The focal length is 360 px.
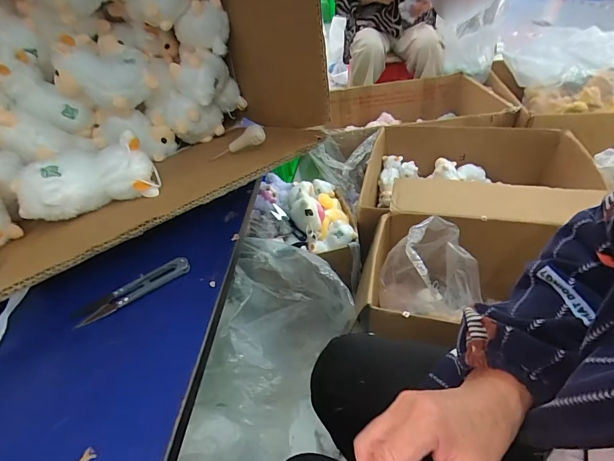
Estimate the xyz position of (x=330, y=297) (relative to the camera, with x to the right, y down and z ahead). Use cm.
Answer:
(5.1, 14.7, 79.3)

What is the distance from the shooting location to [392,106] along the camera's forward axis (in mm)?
1618

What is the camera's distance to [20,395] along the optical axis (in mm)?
291

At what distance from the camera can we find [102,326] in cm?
32.6

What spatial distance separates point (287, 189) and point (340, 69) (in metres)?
2.044

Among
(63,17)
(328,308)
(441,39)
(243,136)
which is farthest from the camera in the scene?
(441,39)

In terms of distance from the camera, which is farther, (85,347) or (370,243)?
(370,243)

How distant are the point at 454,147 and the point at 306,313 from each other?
2.489 feet

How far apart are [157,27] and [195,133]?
0.148m

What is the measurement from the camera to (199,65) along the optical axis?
0.475 metres

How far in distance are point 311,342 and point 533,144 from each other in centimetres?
90.3

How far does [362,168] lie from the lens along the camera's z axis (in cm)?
112.7

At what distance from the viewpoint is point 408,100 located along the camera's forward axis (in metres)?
1.617

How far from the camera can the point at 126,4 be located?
1.577ft

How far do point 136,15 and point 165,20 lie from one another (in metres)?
0.070

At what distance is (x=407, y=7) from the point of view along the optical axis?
1.714m

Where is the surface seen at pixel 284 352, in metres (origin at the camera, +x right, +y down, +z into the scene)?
(-0.050, 0.269, 0.802)

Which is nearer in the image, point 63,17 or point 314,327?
point 63,17

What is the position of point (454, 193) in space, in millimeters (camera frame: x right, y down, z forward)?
(371, -93, 912)

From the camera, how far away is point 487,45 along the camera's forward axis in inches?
60.16

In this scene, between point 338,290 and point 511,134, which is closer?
point 338,290

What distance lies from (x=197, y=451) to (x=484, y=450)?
1.508 ft

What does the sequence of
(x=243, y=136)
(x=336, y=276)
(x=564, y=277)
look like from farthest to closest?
(x=336, y=276) > (x=243, y=136) > (x=564, y=277)
